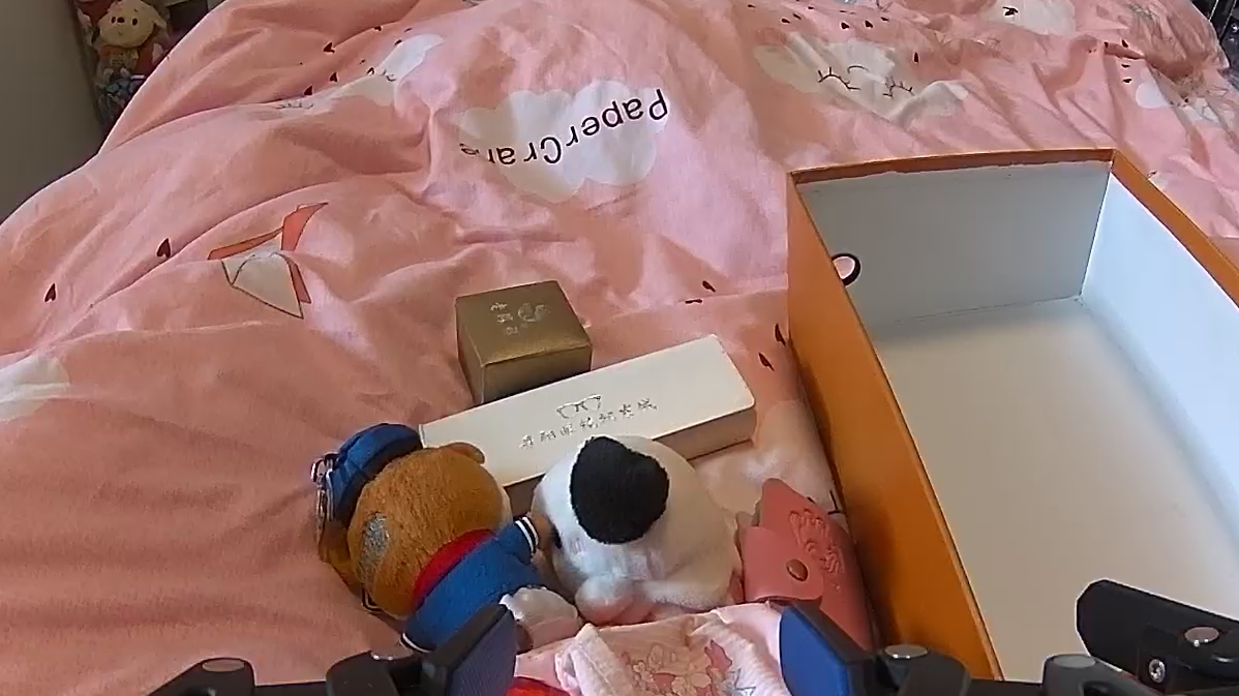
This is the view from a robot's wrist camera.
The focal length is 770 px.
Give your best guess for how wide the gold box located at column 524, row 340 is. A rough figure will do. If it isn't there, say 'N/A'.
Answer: 0.06 m.
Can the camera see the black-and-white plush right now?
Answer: Yes.
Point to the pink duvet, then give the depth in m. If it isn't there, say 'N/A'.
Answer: column 543, row 87, 0.58 m
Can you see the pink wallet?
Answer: Yes.
